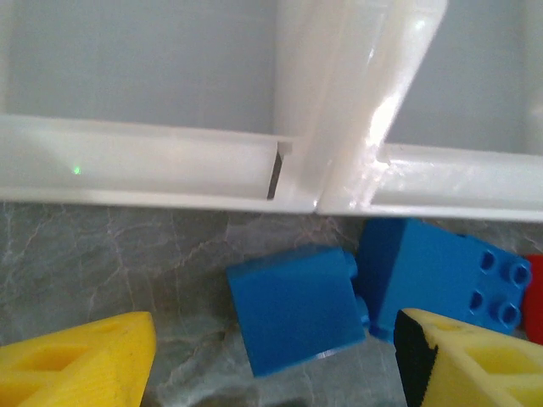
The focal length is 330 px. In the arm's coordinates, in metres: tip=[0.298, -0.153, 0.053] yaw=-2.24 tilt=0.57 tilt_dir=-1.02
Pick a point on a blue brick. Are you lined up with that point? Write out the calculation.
Blue brick: at (297, 309)
Going straight down, the gripper lands at: (264, 318)
Gap right in the image ≈ 0.010 m
Gap up in the image ≈ 0.002 m
Image right, in the arm's axes = (cos(yaw), sin(yaw)) = (cos(-2.24), sin(-2.24)) = (-0.620, -0.784)
Image up, in the arm's axes = (-sin(yaw), cos(yaw)) = (0.784, -0.620)
Move = gap right × image right + gap up × image up = 0.010 × (-0.620, -0.784) + 0.002 × (0.784, -0.620) = (-0.005, -0.009) m
New position = tip + move = (0.298, -0.153) + (-0.005, -0.009) = (0.293, -0.162) m
Distance to move = √((-0.005)² + (-0.009)²) = 0.010 m
Lined up (within 0.02 m)? 0.010 < 0.02, so yes
